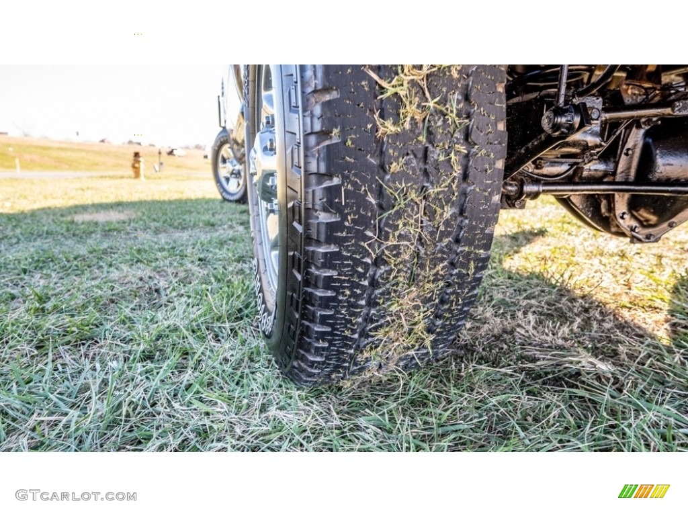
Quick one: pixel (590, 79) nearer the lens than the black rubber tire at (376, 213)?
no
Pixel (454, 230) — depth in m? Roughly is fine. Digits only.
0.57
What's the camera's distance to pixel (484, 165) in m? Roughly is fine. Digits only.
0.54
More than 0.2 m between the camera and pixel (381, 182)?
yes
